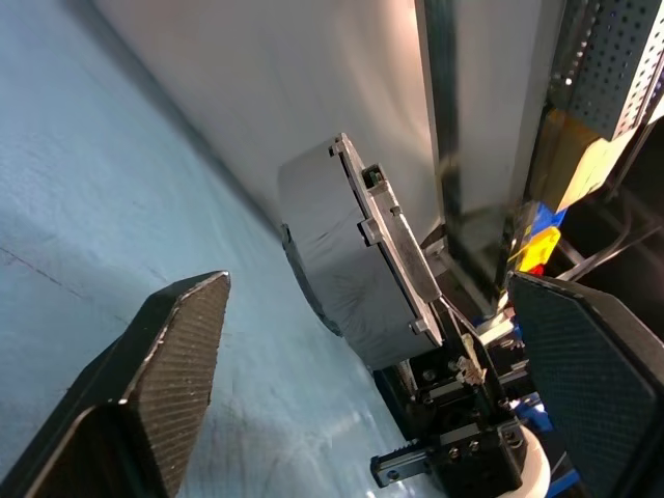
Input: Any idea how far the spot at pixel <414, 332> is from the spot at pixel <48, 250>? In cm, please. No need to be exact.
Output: 15 centimetres.
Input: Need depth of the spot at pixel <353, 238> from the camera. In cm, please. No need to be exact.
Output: 10 centimetres.
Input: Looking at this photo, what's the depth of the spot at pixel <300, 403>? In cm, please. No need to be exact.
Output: 34 centimetres.
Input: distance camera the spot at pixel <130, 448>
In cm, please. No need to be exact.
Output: 6 centimetres.
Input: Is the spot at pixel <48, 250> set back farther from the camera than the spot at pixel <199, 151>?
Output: No.
